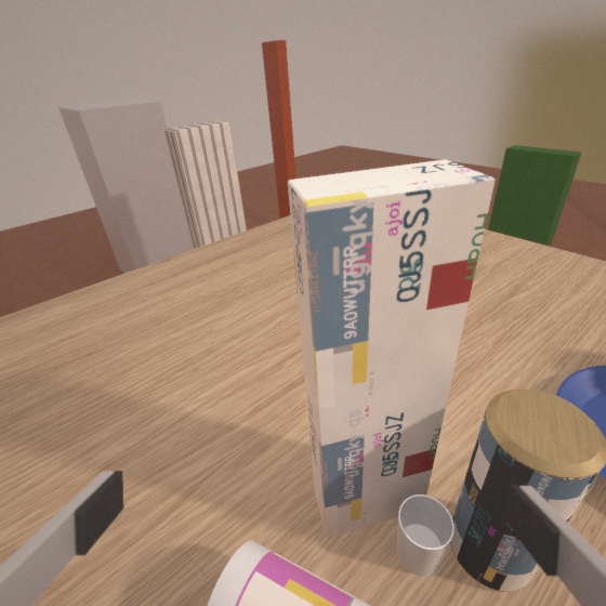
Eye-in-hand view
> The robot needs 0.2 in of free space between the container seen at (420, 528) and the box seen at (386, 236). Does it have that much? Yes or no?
Yes.
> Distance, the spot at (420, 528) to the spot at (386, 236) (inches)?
8.9
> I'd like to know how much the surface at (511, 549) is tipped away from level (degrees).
90
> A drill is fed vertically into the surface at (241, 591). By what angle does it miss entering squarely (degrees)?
8
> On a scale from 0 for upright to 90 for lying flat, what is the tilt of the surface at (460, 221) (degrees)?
0
